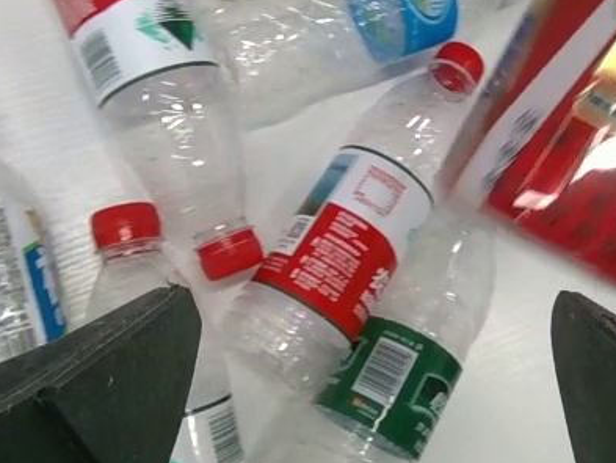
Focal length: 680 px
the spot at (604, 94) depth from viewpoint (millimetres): 149
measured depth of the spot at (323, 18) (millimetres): 370
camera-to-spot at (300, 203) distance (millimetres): 407
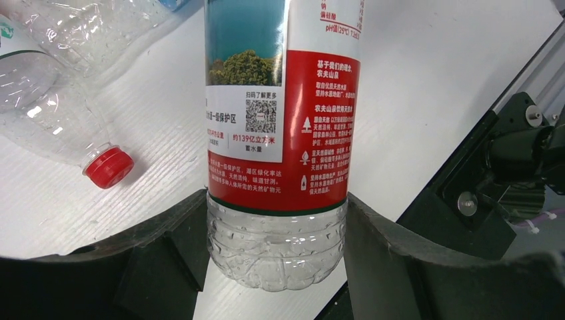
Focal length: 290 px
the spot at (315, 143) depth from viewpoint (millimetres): 104
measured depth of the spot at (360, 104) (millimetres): 328
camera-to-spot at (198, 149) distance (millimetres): 278
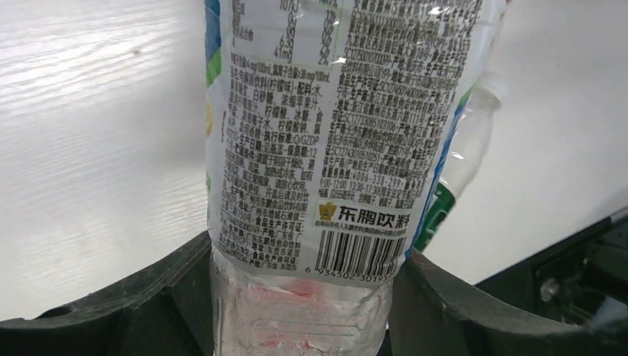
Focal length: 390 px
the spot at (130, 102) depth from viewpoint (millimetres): 260
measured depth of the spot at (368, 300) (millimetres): 103
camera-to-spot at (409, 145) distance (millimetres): 82
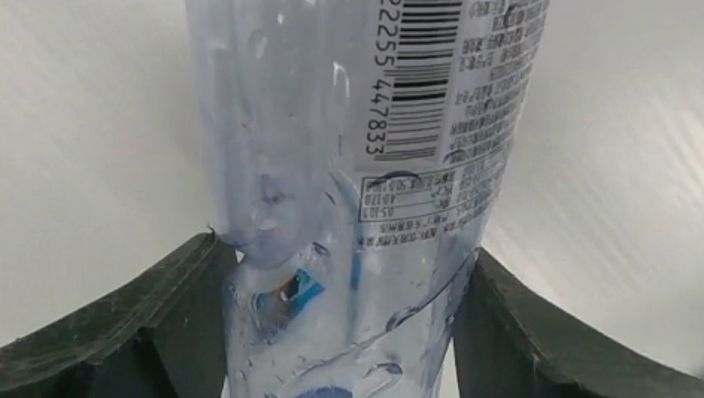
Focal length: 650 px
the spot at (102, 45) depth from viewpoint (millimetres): 185
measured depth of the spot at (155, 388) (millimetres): 95
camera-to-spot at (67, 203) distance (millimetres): 215
